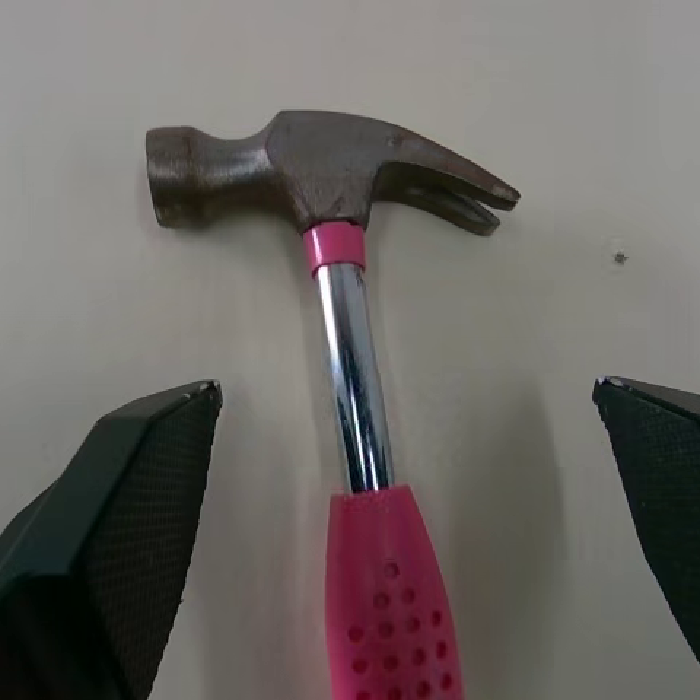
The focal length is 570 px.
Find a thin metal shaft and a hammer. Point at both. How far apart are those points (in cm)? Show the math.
Thin metal shaft: pixel (353, 363), depth ≈ 11.2 cm
Hammer: pixel (317, 168), depth ≈ 11.7 cm
Gap across the image ≈ 4.1 cm
Depth gap = 11.7 - 11.2 = 0.5 cm
Distance = √(gap across the image² + depth gap²) = √(4.1² + 0.5²) = 4.1 cm
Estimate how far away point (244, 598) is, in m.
0.105
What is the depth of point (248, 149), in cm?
11.6
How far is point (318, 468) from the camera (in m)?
0.114
